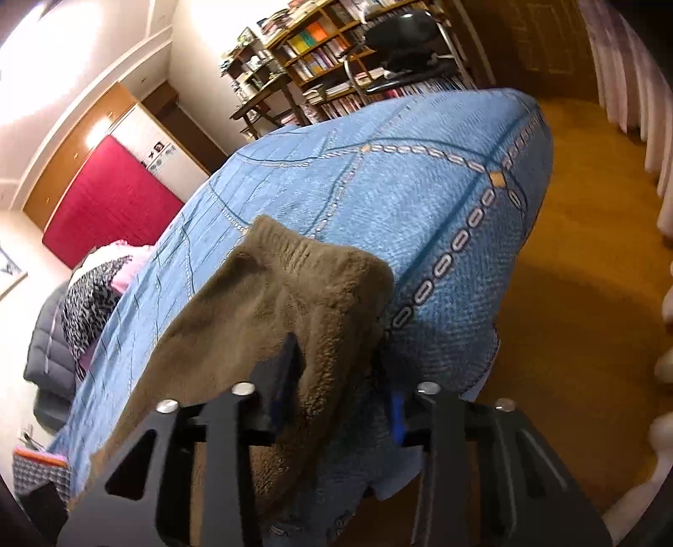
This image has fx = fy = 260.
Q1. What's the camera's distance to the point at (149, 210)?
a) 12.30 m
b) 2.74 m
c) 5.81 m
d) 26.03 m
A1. b

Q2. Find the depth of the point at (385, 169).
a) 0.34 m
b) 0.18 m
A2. b

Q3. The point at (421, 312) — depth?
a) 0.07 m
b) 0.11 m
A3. b

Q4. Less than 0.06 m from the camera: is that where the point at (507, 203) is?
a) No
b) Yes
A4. a

